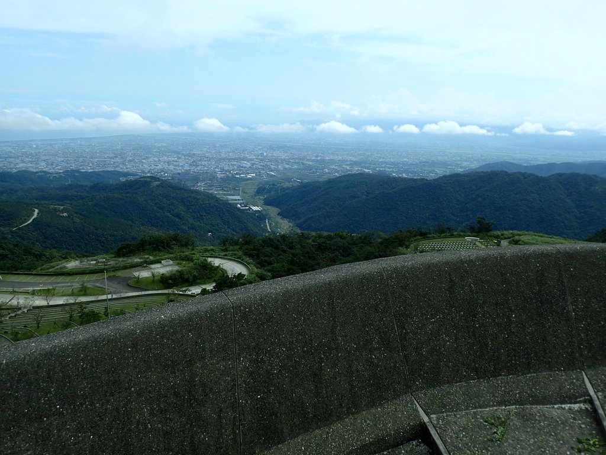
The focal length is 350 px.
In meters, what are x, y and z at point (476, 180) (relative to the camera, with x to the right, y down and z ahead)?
(39.67, -10.61, 79.75)

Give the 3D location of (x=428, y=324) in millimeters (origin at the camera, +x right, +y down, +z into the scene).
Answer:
(1638, 1266, 4570)

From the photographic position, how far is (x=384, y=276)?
471cm

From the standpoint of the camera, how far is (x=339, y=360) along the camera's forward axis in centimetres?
420

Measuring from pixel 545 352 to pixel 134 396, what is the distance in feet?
16.4

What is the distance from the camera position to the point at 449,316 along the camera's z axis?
465cm

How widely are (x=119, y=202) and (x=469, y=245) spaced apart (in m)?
64.1

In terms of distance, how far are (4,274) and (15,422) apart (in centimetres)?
2419

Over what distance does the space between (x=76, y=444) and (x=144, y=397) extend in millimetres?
628

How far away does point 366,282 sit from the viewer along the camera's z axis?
4637mm

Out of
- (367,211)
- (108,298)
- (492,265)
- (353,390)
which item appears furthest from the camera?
(367,211)

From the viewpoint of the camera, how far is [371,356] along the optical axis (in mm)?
4301

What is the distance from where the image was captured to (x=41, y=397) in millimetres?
3164

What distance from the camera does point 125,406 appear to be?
11.2 feet

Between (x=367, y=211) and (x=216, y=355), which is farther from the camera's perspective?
(x=367, y=211)

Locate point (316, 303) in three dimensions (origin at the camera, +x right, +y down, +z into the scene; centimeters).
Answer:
(17, 94, 434)

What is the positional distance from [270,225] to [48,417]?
244 ft

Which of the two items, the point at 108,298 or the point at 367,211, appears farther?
the point at 367,211

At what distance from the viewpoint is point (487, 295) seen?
478 cm

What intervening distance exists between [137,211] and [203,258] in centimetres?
4996

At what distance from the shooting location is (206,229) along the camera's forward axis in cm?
6725

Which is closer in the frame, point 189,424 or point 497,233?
point 189,424

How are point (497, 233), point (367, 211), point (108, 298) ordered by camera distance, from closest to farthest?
point (108, 298) → point (497, 233) → point (367, 211)
